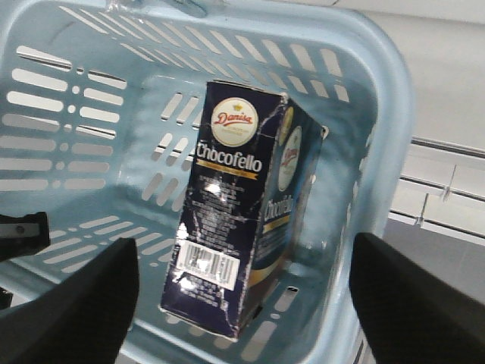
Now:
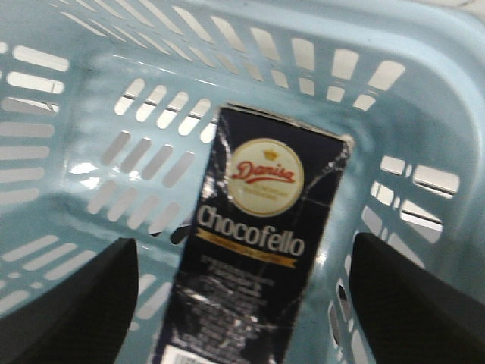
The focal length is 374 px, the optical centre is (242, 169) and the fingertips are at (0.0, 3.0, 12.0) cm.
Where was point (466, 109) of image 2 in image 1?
[371, 74]
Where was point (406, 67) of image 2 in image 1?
[334, 52]
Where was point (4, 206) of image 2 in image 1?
[80, 190]
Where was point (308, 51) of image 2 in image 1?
[277, 49]
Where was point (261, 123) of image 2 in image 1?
[232, 89]
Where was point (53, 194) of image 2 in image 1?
[116, 185]
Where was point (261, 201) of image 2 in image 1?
[233, 137]
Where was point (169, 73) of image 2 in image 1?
[200, 86]
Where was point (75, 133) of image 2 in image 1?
[132, 137]
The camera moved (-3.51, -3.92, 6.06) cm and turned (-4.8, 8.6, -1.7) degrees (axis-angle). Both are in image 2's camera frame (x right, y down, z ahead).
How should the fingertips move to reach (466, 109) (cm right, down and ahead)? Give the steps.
Match in image 1: (371, 74)
Lens distortion: small
Without the rotation = (371, 74) rotated by (4.8, -8.6, 1.7) degrees = (316, 47)
Parallax in x = 316 - 466 = -150 px
Pixels from centre = 316 - 242 = 74 px
Depth = (focal length * move right - pixels from centre * move ahead) / parallax = (374 * (-3.51) - 74 * 6.06) / (-150) = (-1312.74 - 448.44) / (-150) = -1761.18 / (-150) = 11.7 cm
Right of the camera = (x - centre x) * depth / focal length = (466 - 242) * 11.7 / 374 = 7.0 cm
Down from the camera = (y - centre y) * depth / focal length = (109 - 169) * 11.7 / 374 = -1.9 cm
From the fingertips = (right, down, depth) - fingertips = (7.0, -1.9, 11.7) - (0.0, 3.0, 12.0) = (7.0, -4.9, -0.3) cm
If I closed now, would that point be between the fingertips? no
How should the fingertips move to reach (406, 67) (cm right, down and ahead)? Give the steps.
Match in image 1: (334, 52)
Lens distortion: small
Without the rotation = (334, 52) rotated by (4.8, -8.6, 1.7) degrees = (282, 22)
Parallax in x = 282 - 406 = -124 px
Pixels from centre = 282 - 242 = 40 px
Depth = (focal length * move right - pixels from centre * move ahead) / parallax = (374 * (-3.51) - 40 * 6.06) / (-124) = (-1312.74 - 242.4) / (-124) = -1555.14 / (-124) = 12.5 cm
Right of the camera = (x - centre x) * depth / focal length = (406 - 242) * 12.5 / 374 = 5.5 cm
Down from the camera = (y - centre y) * depth / focal length = (67 - 169) * 12.5 / 374 = -3.4 cm
From the fingertips = (right, down, depth) - fingertips = (5.5, -3.4, 12.5) - (0.0, 3.0, 12.0) = (5.5, -6.4, 0.5) cm
If I closed now, would that point be between the fingertips? no
